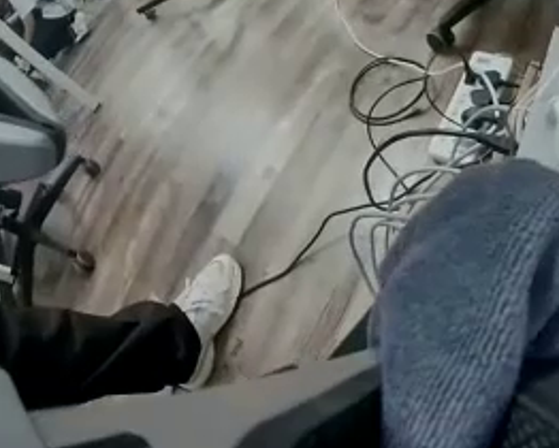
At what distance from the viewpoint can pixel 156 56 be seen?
148.7 centimetres

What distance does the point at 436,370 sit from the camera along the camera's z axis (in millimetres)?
62

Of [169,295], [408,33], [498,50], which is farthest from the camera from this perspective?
[169,295]

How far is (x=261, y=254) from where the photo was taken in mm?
772

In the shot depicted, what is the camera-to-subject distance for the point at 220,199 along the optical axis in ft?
2.97

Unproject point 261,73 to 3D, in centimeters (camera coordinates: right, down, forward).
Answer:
(-8.2, -46.1, 100.8)

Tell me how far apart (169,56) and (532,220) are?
1631 mm

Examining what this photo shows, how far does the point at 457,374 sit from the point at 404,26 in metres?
0.96

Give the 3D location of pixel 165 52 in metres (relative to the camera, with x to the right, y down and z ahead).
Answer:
(-0.563, -0.733, 1.455)

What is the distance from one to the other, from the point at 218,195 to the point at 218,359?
1.315 feet

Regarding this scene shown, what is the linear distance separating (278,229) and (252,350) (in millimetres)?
265

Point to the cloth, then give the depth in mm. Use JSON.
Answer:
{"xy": [489, 297], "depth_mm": 57}

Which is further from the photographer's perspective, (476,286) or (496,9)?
(496,9)

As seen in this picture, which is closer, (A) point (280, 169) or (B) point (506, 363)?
(B) point (506, 363)

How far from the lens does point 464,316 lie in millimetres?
60

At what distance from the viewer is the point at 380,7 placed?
845mm

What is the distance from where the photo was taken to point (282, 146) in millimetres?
841

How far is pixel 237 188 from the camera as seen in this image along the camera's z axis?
2.891 feet
